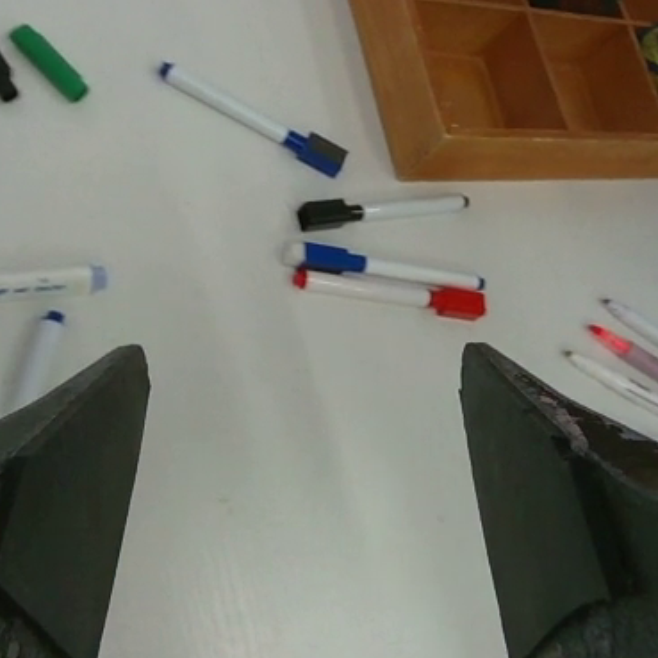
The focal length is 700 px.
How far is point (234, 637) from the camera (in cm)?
27.1
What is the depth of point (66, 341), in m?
0.286
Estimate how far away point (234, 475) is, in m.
0.293
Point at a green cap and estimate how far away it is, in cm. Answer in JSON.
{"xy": [25, 38], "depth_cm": 31.8}
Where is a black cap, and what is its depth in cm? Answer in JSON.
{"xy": [323, 213], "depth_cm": 34.4}
